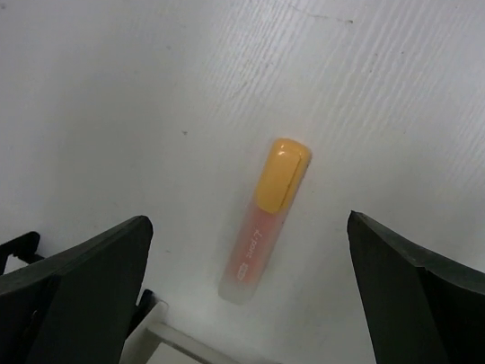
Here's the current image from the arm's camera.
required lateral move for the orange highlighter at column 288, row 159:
right
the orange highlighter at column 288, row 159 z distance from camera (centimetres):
21
